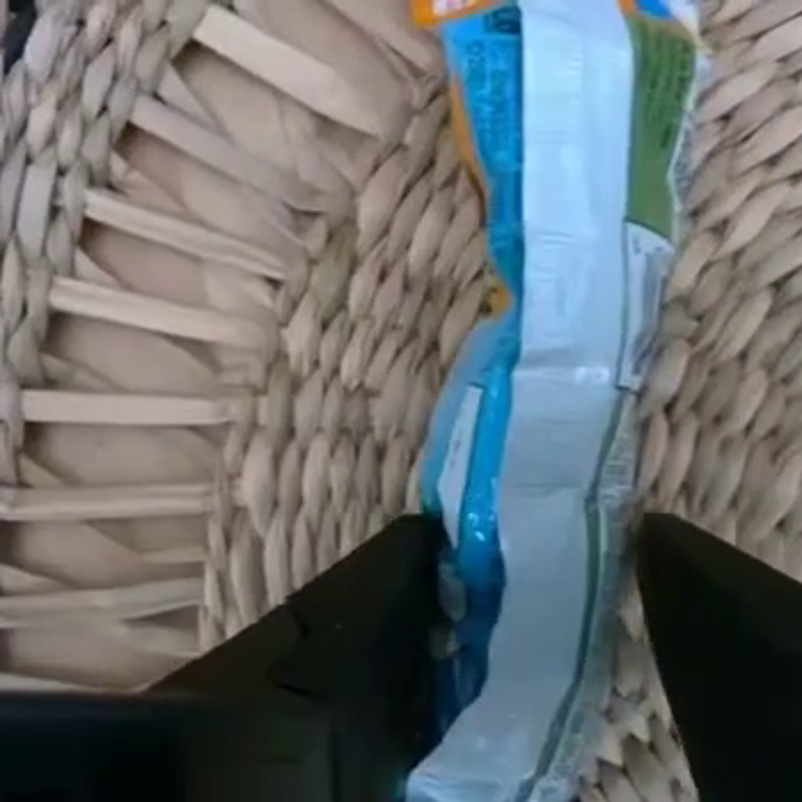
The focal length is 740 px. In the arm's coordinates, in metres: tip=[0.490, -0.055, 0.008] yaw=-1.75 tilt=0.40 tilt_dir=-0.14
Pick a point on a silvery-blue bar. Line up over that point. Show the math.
Silvery-blue bar: at (546, 344)
Going straight down, the gripper lands at: (517, 549)
Gap right in the picture ~ 0.001 m
Gap up in the picture ~ 0.027 m
Picture right, in the arm's axes = (cos(yaw), sin(yaw)) = (cos(-1.75), sin(-1.75)) = (-0.178, -0.984)
Picture up, in the arm's axes = (-sin(yaw), cos(yaw)) = (0.984, -0.178)
Move = gap right * picture right + gap up * picture up = 0.001 * (-0.178, -0.984) + 0.027 * (0.984, -0.178) = (0.026, -0.006) m
Target = tip + move = (0.490, -0.055) + (0.026, -0.006) = (0.516, -0.061) m
Length of the move = sqrt(0.026**2 + (-0.006)**2) = 0.027 m
Lined up to begin with (within 0.02 m)? 0.027 >= 0.02, so no
